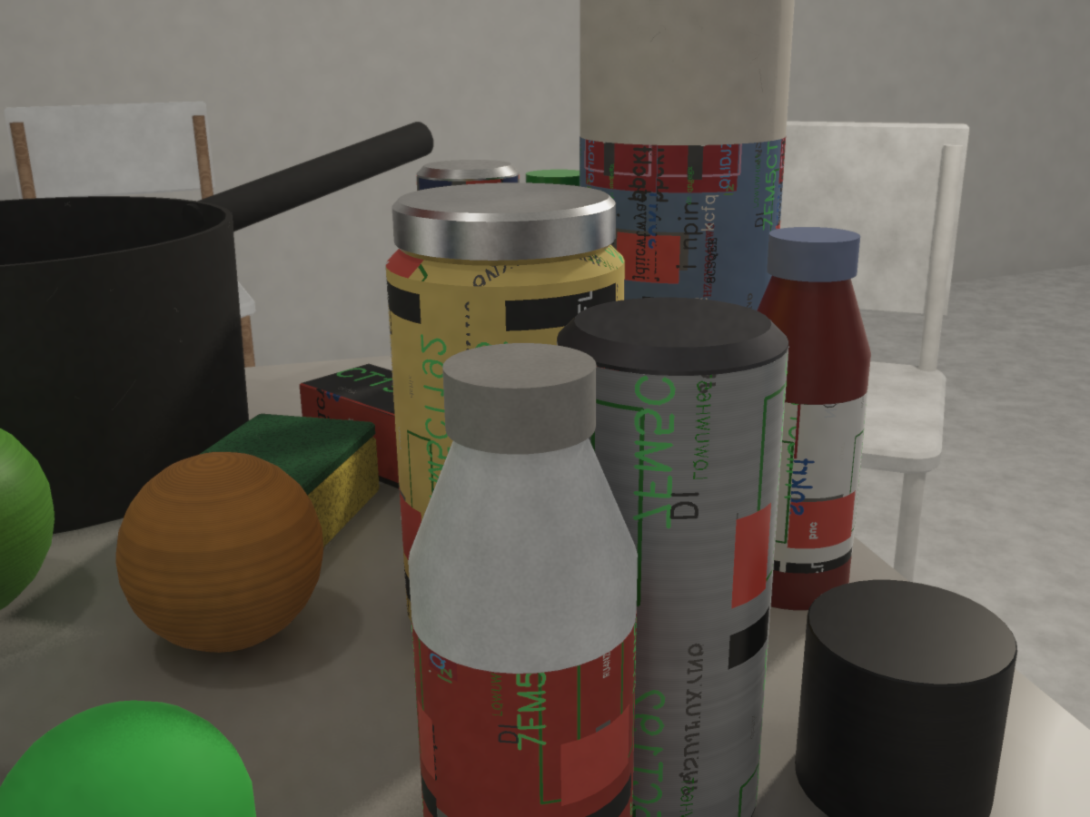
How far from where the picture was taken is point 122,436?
0.45 meters

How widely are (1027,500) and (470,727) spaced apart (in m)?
2.39

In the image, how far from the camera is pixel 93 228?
585 millimetres

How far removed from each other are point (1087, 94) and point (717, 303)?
15.876 feet

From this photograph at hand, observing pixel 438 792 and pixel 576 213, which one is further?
pixel 576 213

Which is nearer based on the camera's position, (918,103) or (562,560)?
(562,560)

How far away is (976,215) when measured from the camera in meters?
4.31

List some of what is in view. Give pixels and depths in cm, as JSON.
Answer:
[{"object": "ball", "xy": [219, 552], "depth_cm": 32.3}, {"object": "bottle", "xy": [817, 408], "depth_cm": 35.3}]

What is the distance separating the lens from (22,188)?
2.32 m

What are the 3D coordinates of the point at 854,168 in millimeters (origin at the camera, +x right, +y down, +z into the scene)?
(492, -382, 1674)

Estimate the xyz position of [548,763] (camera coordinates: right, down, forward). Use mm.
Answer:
(1, 71, 209)

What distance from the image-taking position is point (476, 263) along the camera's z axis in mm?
303

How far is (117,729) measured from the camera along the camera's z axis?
226 millimetres

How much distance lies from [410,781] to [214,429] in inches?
9.79

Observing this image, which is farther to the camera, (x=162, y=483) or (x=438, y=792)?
(x=162, y=483)

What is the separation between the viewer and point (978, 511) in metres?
2.29

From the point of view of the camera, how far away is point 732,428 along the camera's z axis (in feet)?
0.74

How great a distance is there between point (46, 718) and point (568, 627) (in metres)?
0.21
